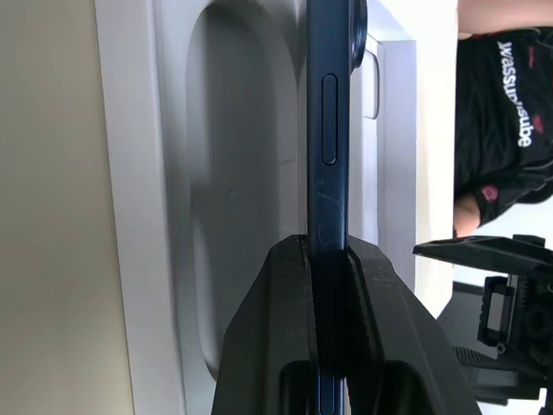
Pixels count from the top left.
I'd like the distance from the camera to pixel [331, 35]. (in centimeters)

About 7.8 cm from the camera.

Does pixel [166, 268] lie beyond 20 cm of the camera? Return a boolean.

false

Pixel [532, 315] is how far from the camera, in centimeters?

It's about 18.3 cm away.

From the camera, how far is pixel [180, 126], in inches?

Around 3.6 in.

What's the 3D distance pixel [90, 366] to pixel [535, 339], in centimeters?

Around 19.5 cm.

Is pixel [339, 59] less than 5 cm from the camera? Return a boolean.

false

